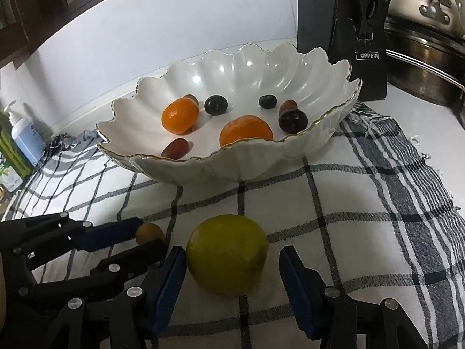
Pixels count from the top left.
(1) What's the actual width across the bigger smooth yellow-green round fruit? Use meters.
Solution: Close to 0.043m.
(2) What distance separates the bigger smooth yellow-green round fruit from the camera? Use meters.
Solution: It's about 0.105m away.
